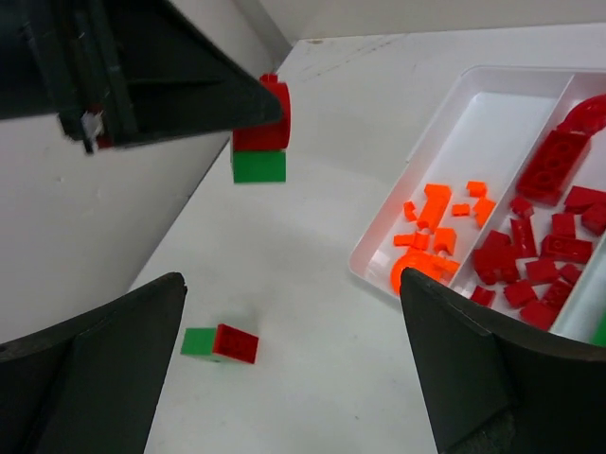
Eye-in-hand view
The camera sees the surface at 119,403 at a depth of 3.8 inches.
The distance between the lens and the surface at 57,331 is 3.4 inches.
In this image, the depth of the surface at 178,320 is roughly 5.6 inches.
